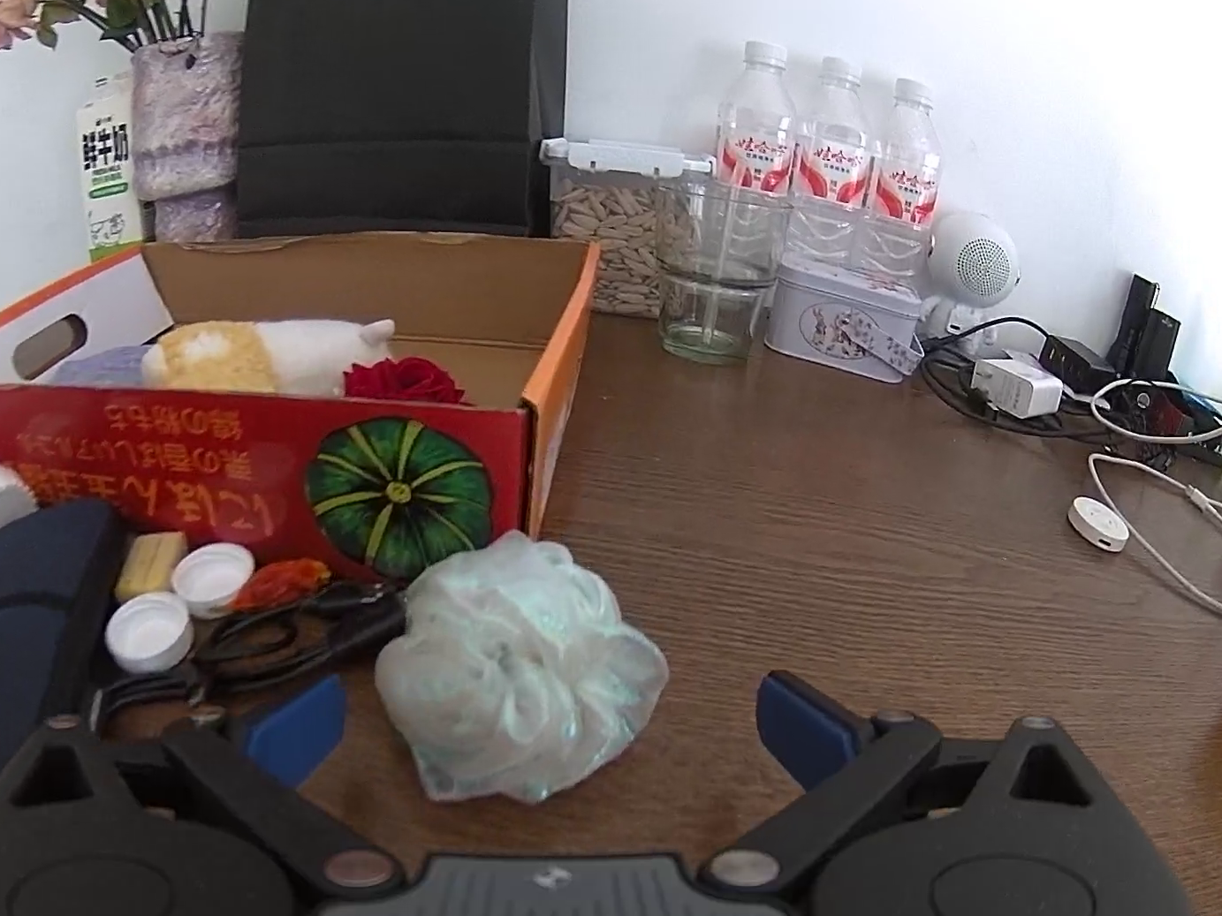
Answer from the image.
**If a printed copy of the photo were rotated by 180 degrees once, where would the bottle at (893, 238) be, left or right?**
Left.

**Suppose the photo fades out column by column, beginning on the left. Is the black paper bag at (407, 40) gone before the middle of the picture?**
Yes.

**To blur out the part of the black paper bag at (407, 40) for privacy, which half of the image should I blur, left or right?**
Left.

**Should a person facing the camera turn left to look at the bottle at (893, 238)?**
Yes.

